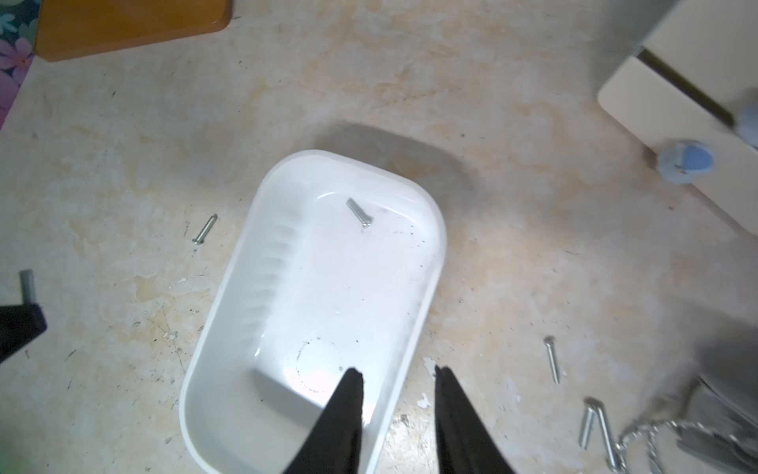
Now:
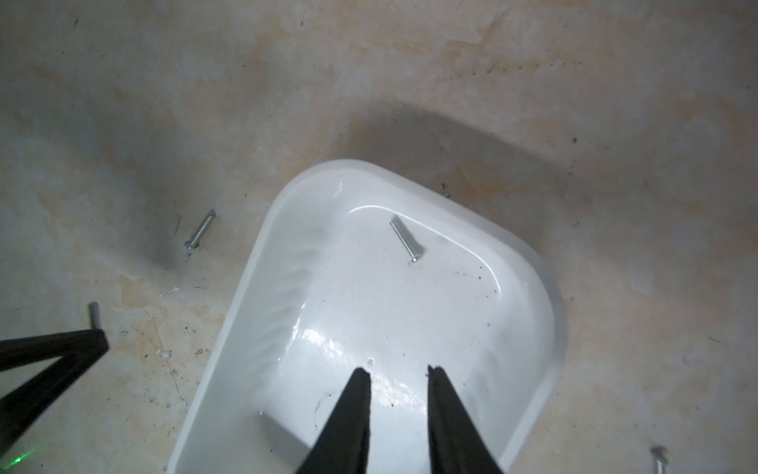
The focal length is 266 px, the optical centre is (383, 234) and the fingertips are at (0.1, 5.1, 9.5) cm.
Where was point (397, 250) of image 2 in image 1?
[352, 222]
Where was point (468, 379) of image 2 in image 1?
[410, 308]
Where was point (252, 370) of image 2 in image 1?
[243, 331]
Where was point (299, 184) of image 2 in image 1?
[278, 169]
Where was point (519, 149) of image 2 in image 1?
[429, 145]
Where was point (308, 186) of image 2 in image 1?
[285, 170]
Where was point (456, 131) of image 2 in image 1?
[387, 138]
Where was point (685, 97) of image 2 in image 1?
[523, 103]
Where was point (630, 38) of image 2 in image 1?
[487, 72]
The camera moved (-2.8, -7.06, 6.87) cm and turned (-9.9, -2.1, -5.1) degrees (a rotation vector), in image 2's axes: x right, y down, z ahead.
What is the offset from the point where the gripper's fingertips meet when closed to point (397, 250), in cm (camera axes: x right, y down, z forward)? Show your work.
In image 1: (352, 222)
Lens distortion: small
Without the rotation = (352, 222) rotated by (9.9, 2.1, 5.1) degrees = (365, 173)
Disparity in y = 173 - 250 = -77 px
Pixels from centre = 173 - 234 = -61 px
Depth = (focal length * move down - pixels from centre * move ahead) / disparity = (266 * (-7.06) - (-61) * 6.87) / (-77) = (-1877.96 - (-419.07)) / (-77) = -1458.89 / (-77) = 18.9 cm
Right of the camera = (x - centre x) * depth / focal length = (397 - 383) * 18.9 / 266 = 1.0 cm
Down from the camera = (y - centre y) * depth / focal length = (250 - 234) * 18.9 / 266 = 1.1 cm
From the fingertips = (right, down, depth) - fingertips = (1.0, 1.1, 18.9) - (0.1, 5.1, 9.5) = (0.9, -4.0, 9.4) cm
Between the fingers? no
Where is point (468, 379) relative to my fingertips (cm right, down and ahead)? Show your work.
In image 1: (410, 308)
Lens distortion: small
Without the rotation = (410, 308) rotated by (9.9, 2.1, 5.1) degrees = (414, 263)
Disparity in y = 263 - 379 = -116 px
Pixels from centre = 263 - 234 = 29 px
Depth = (focal length * move down - pixels from centre * move ahead) / disparity = (266 * (-7.06) - 29 * 6.87) / (-116) = (-1877.96 - 199.23) / (-116) = -2077.19 / (-116) = 17.9 cm
Right of the camera: about 5.7 cm
Down from the camera: about 9.2 cm
From the fingertips = (right, down, depth) - fingertips = (5.7, 9.2, 17.9) - (0.1, 5.1, 9.5) = (5.6, 4.1, 8.4) cm
Between the fingers? no
